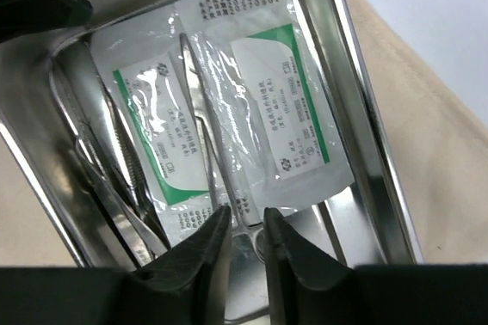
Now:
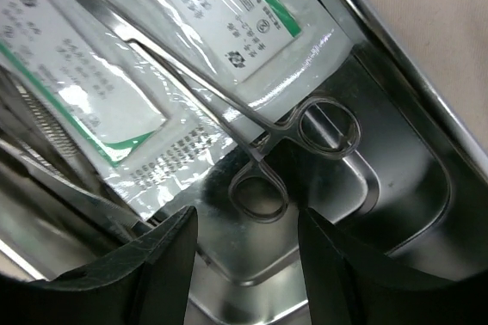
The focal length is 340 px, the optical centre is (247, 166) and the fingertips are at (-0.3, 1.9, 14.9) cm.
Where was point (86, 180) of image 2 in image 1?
[136, 208]
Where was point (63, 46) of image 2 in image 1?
[173, 110]
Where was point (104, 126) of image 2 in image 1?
[176, 175]
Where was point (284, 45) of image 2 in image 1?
[318, 166]
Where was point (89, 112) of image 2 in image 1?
[170, 161]
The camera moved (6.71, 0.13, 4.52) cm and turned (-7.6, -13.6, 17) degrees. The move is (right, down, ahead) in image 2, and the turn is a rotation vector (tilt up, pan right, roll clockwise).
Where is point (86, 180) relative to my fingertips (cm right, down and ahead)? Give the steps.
Match in image 1: (136, 208)
Lens distortion: small
Corrected for the turn = (136, 208) rotated by (7.6, 13.6, -17) degrees = (230, 180)
Shift in x = 230 - 86 = 144 px
Pixels from centre = 230 - 247 = -17 px
Depth = (focal length * move right - pixels from centre * move ahead) / shift = (340 * 6.71 - (-17) * 4.52) / 144 = (2281.4 - (-76.84)) / 144 = 2358.24 / 144 = 16.4 cm
Right of the camera = (x - centre x) * depth / focal length = (86 - 247) * 16.4 / 340 = -7.8 cm
Down from the camera = (y - centre y) * depth / focal length = (180 - 166) * 16.4 / 340 = 0.7 cm
Offset = (right, down, depth) - fingertips = (-7.8, 0.7, 16.4) - (-0.3, 1.9, 14.9) = (-7.5, -1.2, 1.5) cm
Is that point where the fingertips would close? no
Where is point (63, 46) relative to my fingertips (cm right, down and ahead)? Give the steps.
Match in image 1: (173, 110)
Lens distortion: small
Corrected for the turn = (173, 110) rotated by (7.6, 13.6, -17) degrees = (233, 78)
Shift in x = 233 - 63 = 170 px
Pixels from centre = 233 - 247 = -14 px
Depth = (focal length * move right - pixels from centre * move ahead) / shift = (340 * 6.71 - (-14) * 4.52) / 170 = (2281.4 - (-63.28)) / 170 = 2344.68 / 170 = 13.8 cm
Right of the camera = (x - centre x) * depth / focal length = (63 - 247) * 13.8 / 340 = -7.5 cm
Down from the camera = (y - centre y) * depth / focal length = (46 - 166) * 13.8 / 340 = -4.9 cm
Offset = (right, down, depth) - fingertips = (-7.5, -4.9, 13.8) - (-0.3, 1.9, 14.9) = (-7.2, -6.8, -1.1) cm
Is that point where the fingertips would close? no
